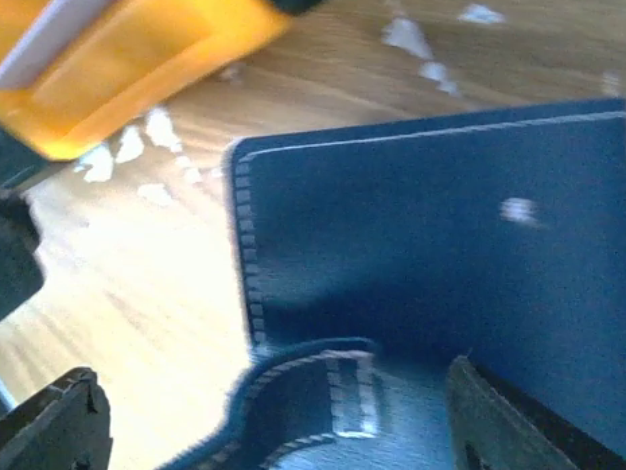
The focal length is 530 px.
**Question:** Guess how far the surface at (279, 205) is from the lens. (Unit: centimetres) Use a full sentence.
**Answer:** From the viewpoint of this photo, the surface at (279, 205) is 10.6 cm away.

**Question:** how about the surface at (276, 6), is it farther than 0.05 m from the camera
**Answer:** yes

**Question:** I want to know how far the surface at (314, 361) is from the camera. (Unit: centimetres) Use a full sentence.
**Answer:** In camera coordinates, the surface at (314, 361) has a depth of 10.5 cm.

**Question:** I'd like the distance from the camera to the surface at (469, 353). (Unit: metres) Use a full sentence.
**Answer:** From where the picture was taken, the surface at (469, 353) is about 0.104 m away.

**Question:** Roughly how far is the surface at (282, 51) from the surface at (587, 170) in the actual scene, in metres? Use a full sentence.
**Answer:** distance from the surface at (282, 51) to the surface at (587, 170) is roughly 0.098 m

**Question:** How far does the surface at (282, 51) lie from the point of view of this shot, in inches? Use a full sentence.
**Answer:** The surface at (282, 51) has a depth from the camera of 6.3 in.

